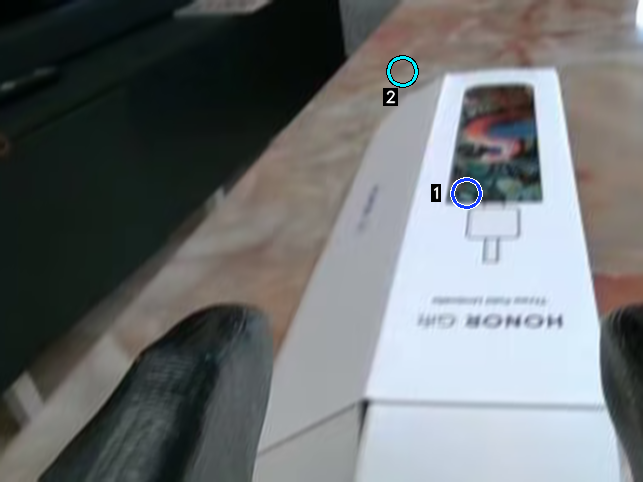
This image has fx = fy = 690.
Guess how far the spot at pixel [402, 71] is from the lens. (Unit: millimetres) 533 mm
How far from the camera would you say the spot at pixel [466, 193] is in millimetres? 261 mm
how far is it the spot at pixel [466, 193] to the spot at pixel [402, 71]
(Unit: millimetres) 294 mm
